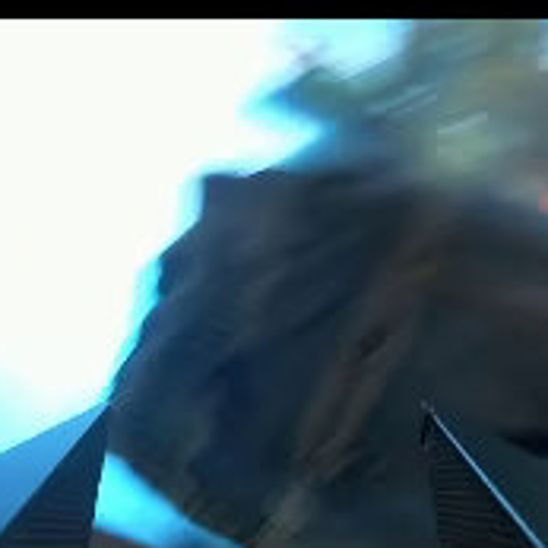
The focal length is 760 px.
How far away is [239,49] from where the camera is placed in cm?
38.0

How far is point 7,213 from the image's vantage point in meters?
0.343

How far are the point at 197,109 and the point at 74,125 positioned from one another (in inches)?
2.34

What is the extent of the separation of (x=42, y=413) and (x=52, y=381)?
0.015m

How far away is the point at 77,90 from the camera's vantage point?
35.3 centimetres

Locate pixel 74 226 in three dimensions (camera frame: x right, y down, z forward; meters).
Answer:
(-0.093, -0.022, 0.353)

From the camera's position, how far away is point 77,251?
354 millimetres

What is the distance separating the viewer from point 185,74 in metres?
0.371

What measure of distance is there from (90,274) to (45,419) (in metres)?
0.071

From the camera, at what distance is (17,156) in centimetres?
34.4

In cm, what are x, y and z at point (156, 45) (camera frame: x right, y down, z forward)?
(-5.6, -10.9, 36.6)

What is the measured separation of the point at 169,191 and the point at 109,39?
7.6 centimetres

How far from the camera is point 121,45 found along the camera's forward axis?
361 mm

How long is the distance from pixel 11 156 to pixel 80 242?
0.049 metres

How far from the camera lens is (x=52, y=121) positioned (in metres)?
0.350

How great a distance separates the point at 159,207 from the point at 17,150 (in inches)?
2.73

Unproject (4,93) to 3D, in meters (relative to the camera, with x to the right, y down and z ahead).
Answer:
(-0.121, -0.081, 0.343)

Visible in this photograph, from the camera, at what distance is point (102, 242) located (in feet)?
1.173
